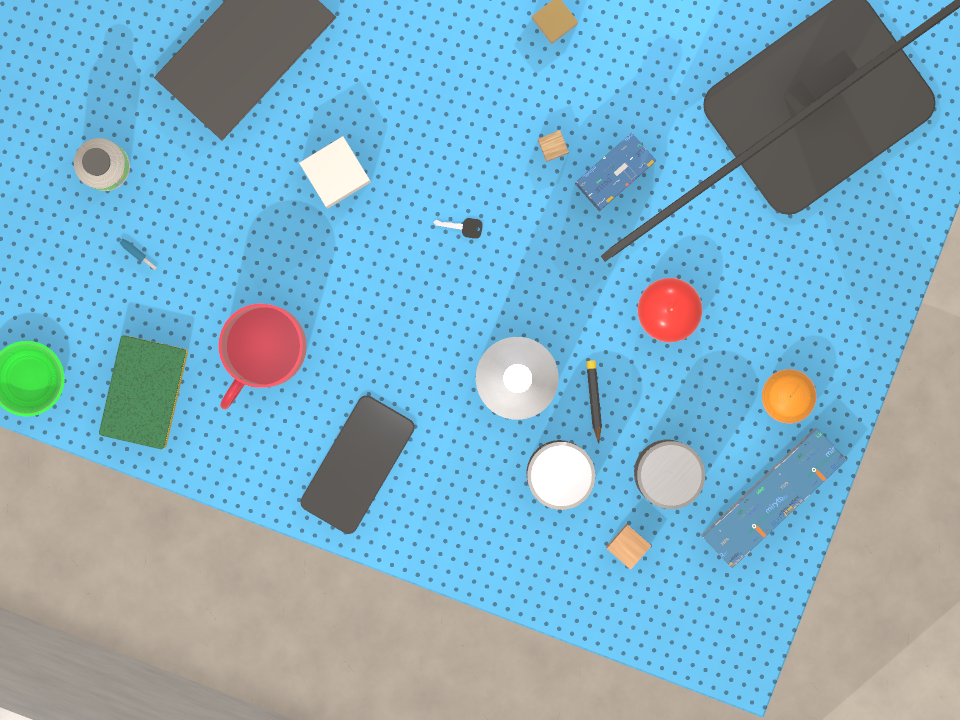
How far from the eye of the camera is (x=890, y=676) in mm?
5810

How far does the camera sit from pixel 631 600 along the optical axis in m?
4.898

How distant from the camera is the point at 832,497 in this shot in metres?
4.898

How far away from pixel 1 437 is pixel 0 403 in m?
0.952

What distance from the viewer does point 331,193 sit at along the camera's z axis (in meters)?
4.841

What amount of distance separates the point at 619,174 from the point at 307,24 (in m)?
0.385

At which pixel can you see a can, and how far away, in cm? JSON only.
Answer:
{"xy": [560, 475], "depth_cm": 478.8}

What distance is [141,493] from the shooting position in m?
5.810

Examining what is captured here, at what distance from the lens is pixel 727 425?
4.898 metres

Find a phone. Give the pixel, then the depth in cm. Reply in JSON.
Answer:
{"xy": [357, 464], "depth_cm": 489.0}

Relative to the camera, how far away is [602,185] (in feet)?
15.874

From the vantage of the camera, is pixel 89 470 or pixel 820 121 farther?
pixel 89 470

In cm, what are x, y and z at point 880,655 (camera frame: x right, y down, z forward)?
(52.8, 39.0, 581.0)

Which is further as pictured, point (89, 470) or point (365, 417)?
point (89, 470)

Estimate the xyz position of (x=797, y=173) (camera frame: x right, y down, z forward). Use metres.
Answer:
(0.352, -0.207, 4.888)

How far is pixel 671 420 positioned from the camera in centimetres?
489.8

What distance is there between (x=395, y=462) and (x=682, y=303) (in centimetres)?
36.6

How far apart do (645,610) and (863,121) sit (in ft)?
1.950
